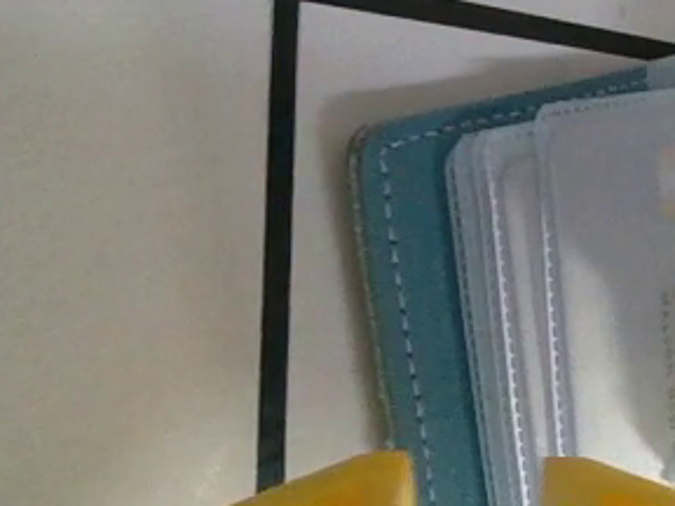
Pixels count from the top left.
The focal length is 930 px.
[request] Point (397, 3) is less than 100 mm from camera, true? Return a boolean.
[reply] false
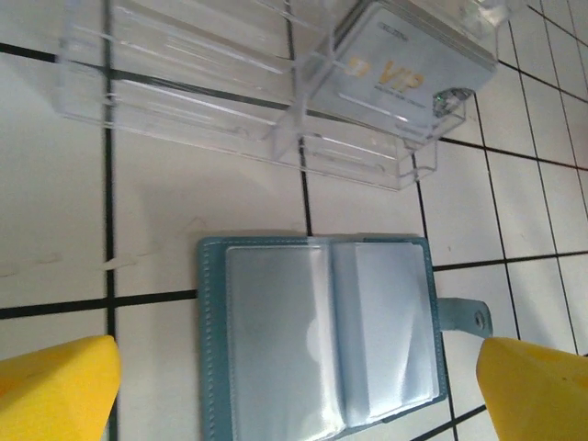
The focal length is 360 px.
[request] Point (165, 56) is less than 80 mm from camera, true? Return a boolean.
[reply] false
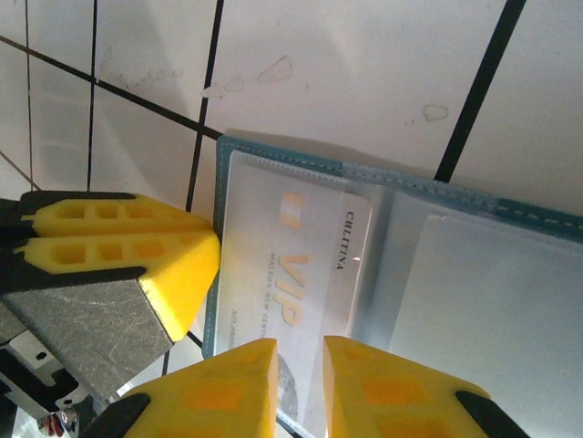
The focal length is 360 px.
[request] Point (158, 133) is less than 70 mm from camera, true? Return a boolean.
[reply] false
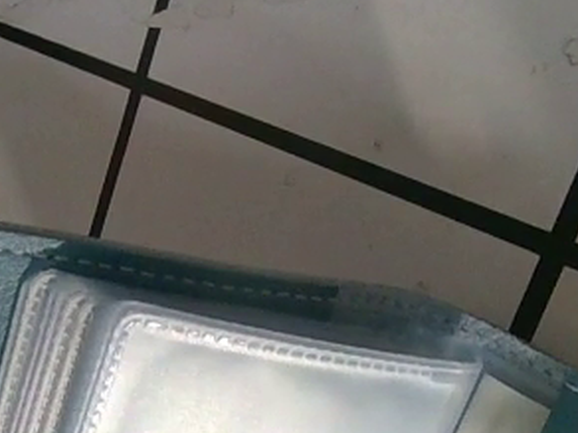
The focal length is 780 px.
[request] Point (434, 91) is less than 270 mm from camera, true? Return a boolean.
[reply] true
